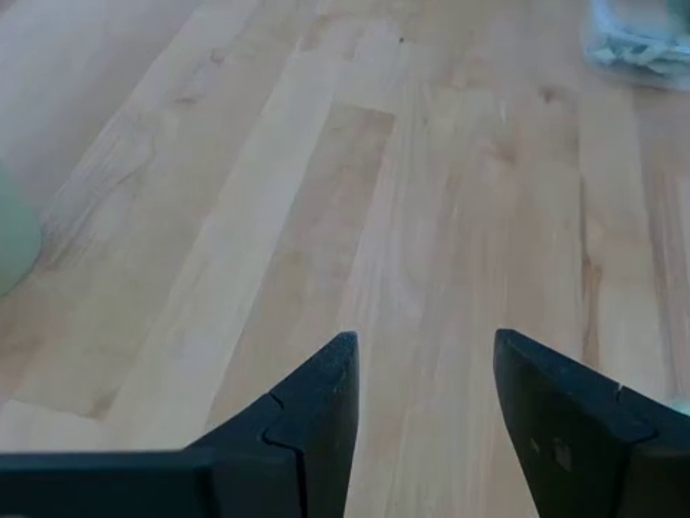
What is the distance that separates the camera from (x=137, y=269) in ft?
0.925

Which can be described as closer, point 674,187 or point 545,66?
point 674,187

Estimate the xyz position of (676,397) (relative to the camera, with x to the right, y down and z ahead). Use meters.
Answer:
(0.190, 0.079, 0.249)

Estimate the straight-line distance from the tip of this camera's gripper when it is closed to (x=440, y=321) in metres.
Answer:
0.167

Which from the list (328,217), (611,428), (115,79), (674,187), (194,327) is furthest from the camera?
(115,79)

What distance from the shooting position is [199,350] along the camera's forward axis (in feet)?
0.844

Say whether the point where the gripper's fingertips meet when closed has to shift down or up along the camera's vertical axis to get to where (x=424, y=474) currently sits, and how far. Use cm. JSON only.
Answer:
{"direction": "down", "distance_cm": 8.7}

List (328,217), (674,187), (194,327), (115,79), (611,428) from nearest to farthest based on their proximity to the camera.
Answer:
(611,428) → (194,327) → (328,217) → (674,187) → (115,79)

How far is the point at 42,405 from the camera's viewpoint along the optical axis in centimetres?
24.1

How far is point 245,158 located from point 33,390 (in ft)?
0.602

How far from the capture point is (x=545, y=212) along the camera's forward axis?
0.317 m

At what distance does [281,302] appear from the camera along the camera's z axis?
0.898 ft

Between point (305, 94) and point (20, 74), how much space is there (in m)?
0.212

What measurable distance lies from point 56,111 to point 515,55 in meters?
0.373

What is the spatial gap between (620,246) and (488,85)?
0.572 feet

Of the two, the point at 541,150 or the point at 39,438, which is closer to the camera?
the point at 39,438

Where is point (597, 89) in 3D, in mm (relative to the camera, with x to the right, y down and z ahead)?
(221, -148, 391)

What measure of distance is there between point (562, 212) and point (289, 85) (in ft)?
0.753

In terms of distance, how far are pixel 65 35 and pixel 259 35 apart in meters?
0.153

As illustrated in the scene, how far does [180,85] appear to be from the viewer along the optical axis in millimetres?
367

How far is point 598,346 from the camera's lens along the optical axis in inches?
10.44

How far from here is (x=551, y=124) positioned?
0.365 m

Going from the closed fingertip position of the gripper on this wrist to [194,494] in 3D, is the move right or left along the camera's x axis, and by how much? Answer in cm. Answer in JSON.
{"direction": "left", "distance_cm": 3.0}

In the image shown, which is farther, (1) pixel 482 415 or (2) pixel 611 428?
(1) pixel 482 415

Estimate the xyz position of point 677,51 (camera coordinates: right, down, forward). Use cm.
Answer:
(27.4, -17.1, 36.2)

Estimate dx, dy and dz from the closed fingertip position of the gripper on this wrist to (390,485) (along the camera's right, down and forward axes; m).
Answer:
(0.004, 0.090, 0.116)

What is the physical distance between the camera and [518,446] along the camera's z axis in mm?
90
